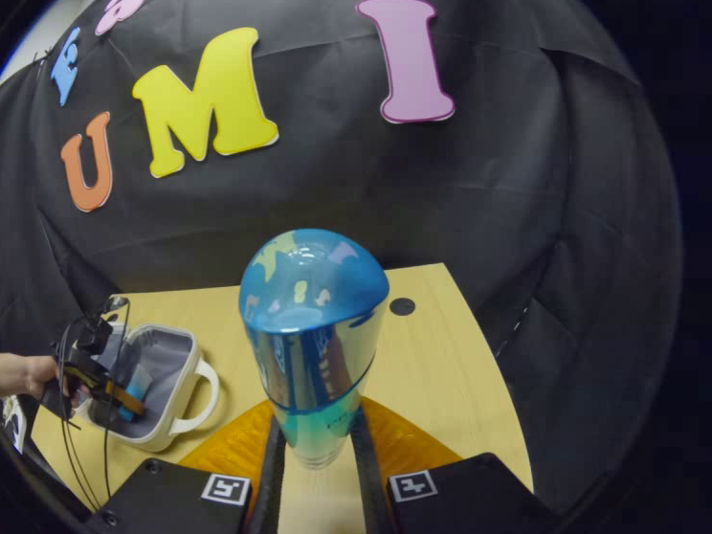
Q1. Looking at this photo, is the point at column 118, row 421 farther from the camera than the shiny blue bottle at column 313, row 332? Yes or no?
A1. yes

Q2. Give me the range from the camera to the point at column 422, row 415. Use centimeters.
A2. about 43.5 centimeters

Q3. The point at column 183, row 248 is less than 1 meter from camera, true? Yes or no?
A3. yes

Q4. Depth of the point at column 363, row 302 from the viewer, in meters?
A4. about 0.070 meters

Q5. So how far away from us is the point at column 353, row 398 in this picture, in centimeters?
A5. about 9.2 centimeters

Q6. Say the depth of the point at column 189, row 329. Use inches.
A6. about 26.5 inches

